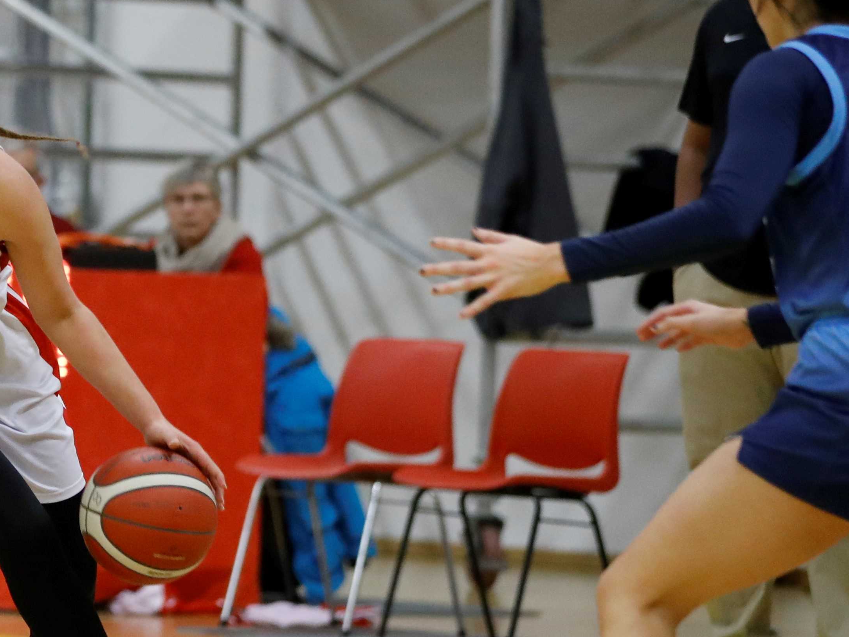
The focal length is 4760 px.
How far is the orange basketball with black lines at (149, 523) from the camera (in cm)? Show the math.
Opposite edges: (79, 514), (218, 514)
Physical size ~ 27.7 cm
Apparent size = 218 - 79 = 139 px
Distance from the camera = focal length * physical size / apparent size = 4760 * 27.7 / 139 = 948.6 cm
